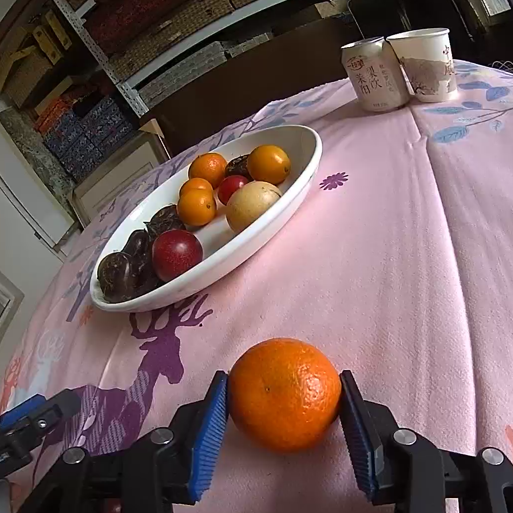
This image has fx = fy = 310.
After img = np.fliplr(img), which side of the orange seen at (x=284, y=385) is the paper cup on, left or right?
left

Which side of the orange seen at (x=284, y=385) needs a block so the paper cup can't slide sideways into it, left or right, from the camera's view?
right

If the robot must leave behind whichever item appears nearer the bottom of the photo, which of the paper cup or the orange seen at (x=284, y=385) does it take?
the paper cup

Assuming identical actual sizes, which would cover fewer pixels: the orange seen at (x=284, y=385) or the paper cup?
the paper cup

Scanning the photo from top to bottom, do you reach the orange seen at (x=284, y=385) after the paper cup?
yes

